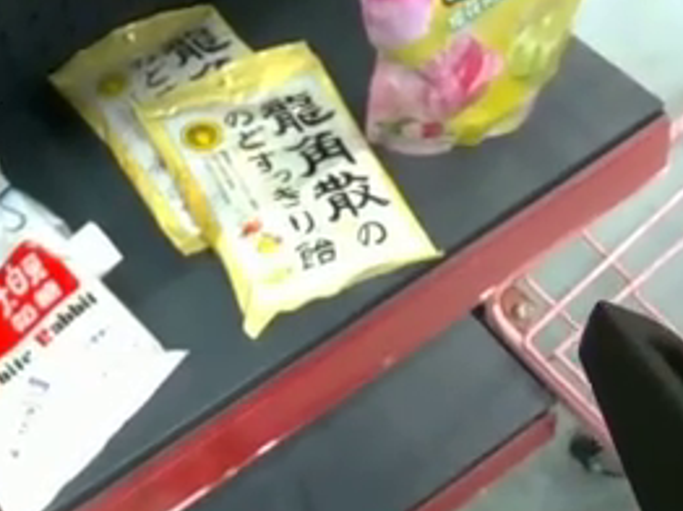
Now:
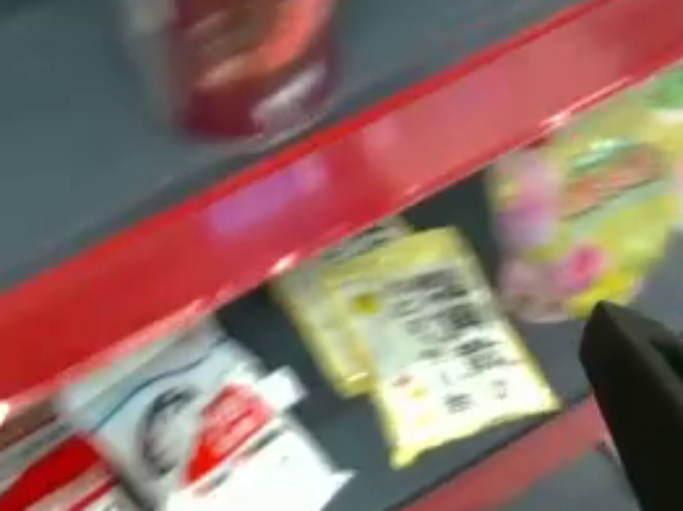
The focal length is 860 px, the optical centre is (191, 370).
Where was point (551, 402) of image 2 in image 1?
[430, 249]
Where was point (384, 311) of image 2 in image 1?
[225, 145]
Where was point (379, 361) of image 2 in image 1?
[220, 207]
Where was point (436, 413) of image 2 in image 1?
[292, 268]
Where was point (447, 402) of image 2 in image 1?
[304, 254]
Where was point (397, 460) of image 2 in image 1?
[250, 327]
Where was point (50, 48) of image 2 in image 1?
out of view
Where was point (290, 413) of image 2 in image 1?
[105, 279]
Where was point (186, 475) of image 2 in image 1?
out of view
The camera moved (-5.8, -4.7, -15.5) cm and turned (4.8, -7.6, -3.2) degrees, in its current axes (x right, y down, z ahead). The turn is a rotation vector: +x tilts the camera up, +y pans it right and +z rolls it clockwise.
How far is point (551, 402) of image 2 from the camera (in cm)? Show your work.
Match in image 1: (430, 249)
Lens distortion: small
Corrected for the turn = (430, 249) rotated by (-4.8, 7.6, 3.2) degrees = (561, 335)
Disparity in y = 335 - 402 = -67 px
Pixels from centre = 335 - 370 = -35 px
Depth = (focal length * move down - pixels from centre * move ahead) / disparity = (860 * (-4.7) - (-35) * (-15.5)) / (-67) = (-4042 - 542.5) / (-67) = -4584.5 / (-67) = 68.4 cm
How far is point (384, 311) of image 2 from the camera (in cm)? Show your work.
Match in image 1: (225, 145)
Lens distortion: small
Corrected for the turn = (225, 145) rotated by (-4.8, 7.6, 3.2) degrees = (349, 223)
Disparity in y = 223 - 311 = -88 px
Pixels from centre = 223 - 370 = -147 px
Depth = (focal length * move down - pixels from centre * move ahead) / disparity = (860 * (-4.7) - (-147) * (-15.5)) / (-88) = (-4042 - 2278.5) / (-88) = -6320.5 / (-88) = 71.8 cm
